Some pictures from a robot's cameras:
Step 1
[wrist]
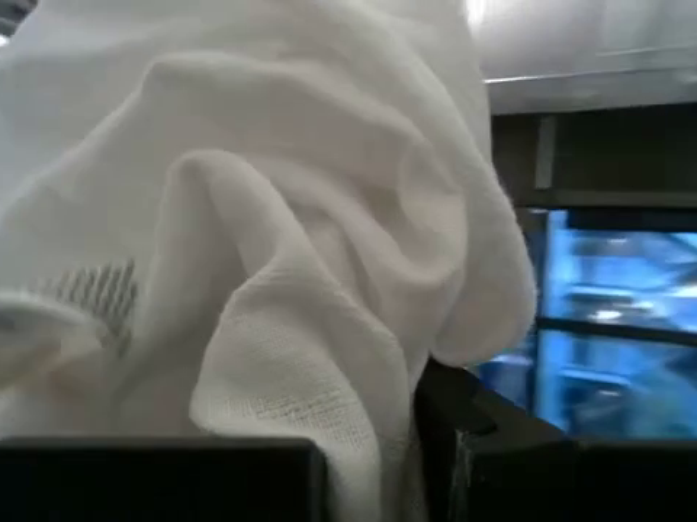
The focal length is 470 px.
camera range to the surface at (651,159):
2.8 meters
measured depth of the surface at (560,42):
2.5 meters
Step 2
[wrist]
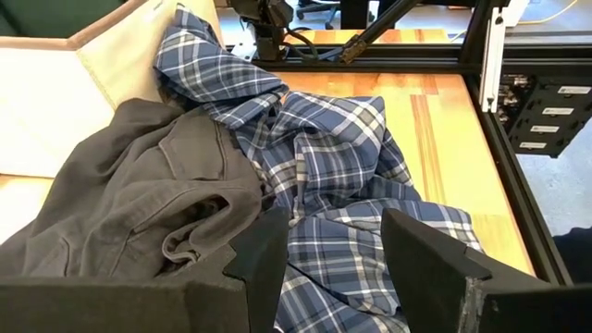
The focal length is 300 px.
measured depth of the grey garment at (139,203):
0.2 meters
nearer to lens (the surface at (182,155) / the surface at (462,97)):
The surface at (182,155)
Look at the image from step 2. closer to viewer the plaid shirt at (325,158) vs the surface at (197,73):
The plaid shirt at (325,158)
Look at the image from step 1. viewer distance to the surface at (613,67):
2.6 meters
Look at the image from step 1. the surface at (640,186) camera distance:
2.8 meters
